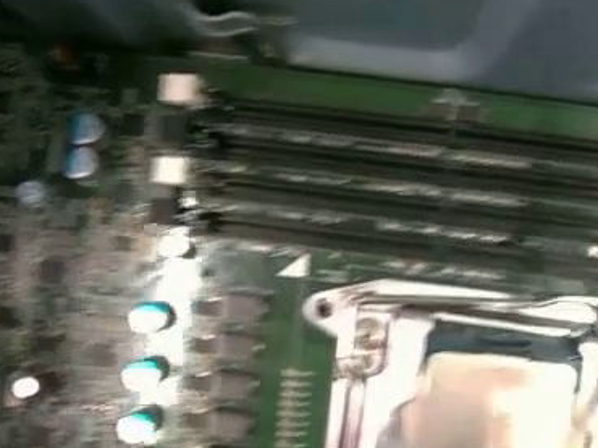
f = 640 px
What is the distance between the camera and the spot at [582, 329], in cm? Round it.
about 16 centimetres
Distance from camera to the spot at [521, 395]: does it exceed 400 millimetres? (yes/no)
no
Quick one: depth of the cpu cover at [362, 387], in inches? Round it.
about 6 inches
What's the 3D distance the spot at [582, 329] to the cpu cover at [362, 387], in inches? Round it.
about 2 inches
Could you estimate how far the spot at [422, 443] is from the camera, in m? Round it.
about 0.16 metres
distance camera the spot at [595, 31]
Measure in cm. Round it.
about 13 centimetres
